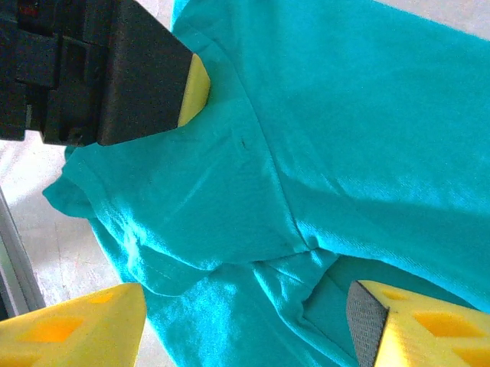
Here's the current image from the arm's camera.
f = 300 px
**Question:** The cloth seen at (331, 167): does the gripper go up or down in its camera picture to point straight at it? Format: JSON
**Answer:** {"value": "up"}

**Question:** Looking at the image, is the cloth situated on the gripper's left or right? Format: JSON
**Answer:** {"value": "right"}

